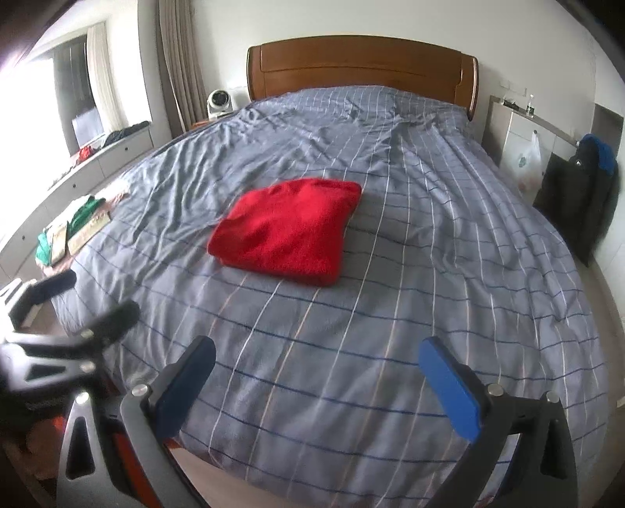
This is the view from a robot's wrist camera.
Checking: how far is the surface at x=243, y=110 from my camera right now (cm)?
It's roughly 125.4 centimetres from the lens.
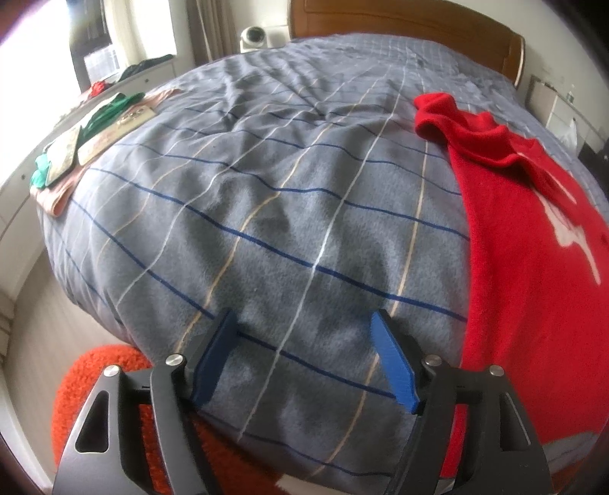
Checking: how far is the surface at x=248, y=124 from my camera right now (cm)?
It's roughly 21.0 centimetres from the lens.
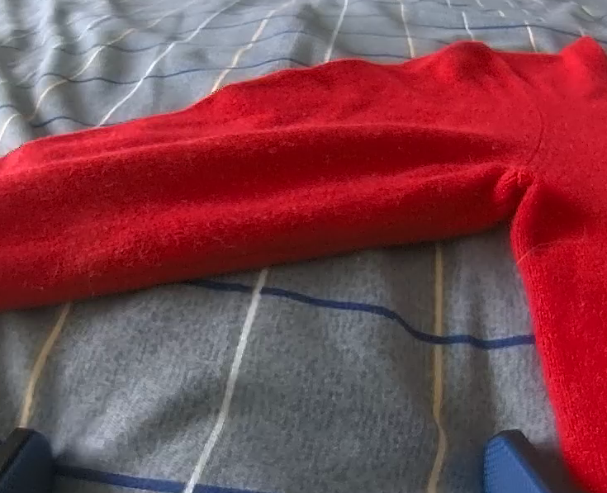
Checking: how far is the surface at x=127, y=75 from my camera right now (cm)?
It's roughly 24.9 centimetres from the lens.
